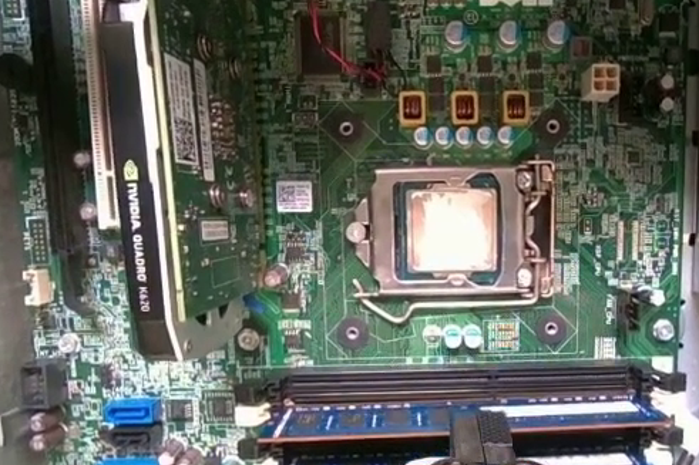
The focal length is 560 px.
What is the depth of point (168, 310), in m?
0.138
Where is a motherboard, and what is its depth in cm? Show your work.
Location: (349, 158)
Edge pixels: (24, 238), (679, 238)
Size in the image = 679 − 24 = 655 px
Actual size ≈ 24.3 cm
Depth = focal length × actual size ÷ size in the image = 560 × 24.3 ÷ 655 = 20.8 cm
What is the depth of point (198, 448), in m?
0.216
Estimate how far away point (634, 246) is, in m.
0.212
